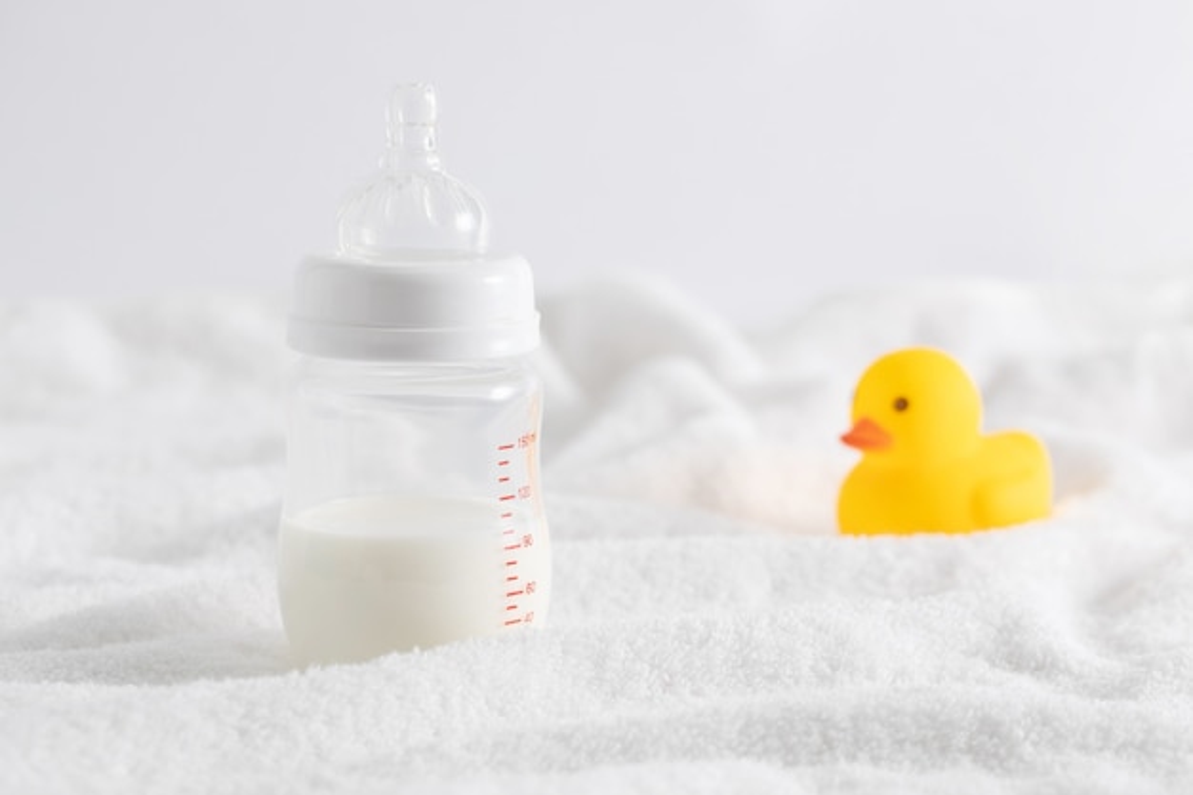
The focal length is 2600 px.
Along whichever side is longest, how long is the baby bottle at (410,418) in centimeters?
Answer:
14.0
Could you tell me whether the silicone nipple would fit into a gap 2 centimetres wide? Answer yes or no.
Answer:
No
Not the length, the width: how wide is the duck toy in centimeters?
Answer:
6.9
Please compare the duck toy and the silicone nipple and say which is nearer to the camera.
Answer:
silicone nipple
